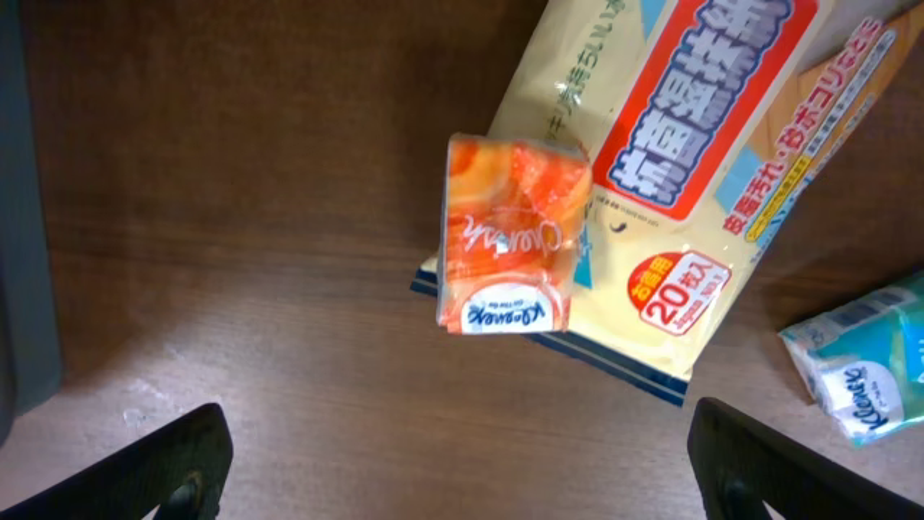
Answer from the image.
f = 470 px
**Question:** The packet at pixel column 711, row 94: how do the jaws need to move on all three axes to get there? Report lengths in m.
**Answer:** 0.091 meters right, 0.052 meters up, 0.109 meters forward.

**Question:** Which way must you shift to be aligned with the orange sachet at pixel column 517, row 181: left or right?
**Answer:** Right.

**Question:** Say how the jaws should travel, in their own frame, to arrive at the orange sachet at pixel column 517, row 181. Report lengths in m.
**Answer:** 0.020 meters right, 0.024 meters up, 0.093 meters forward.

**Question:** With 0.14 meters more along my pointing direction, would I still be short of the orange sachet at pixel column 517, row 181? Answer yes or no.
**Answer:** No.

